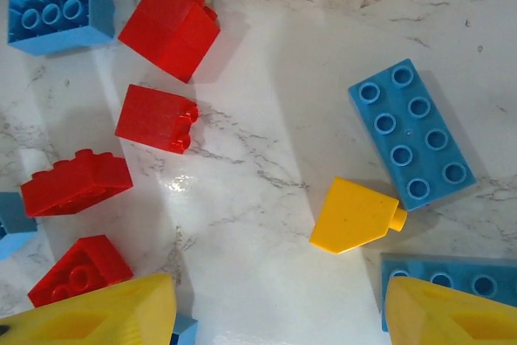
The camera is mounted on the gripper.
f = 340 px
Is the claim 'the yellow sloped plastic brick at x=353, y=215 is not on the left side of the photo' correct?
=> yes
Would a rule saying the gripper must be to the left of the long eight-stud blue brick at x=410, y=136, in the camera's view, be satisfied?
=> yes
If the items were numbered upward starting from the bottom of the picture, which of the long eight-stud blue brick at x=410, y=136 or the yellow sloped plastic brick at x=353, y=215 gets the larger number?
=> the long eight-stud blue brick
